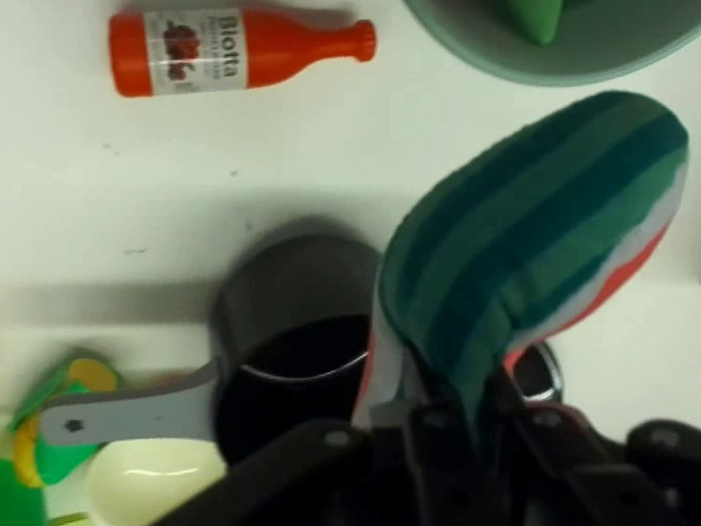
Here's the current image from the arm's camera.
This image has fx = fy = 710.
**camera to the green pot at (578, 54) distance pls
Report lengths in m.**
0.264 metres.

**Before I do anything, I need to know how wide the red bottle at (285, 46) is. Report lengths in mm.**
32 millimetres.

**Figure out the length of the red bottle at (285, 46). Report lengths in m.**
0.109 metres.

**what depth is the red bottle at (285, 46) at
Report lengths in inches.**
11.3 inches.

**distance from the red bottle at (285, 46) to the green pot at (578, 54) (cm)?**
11.3 centimetres.

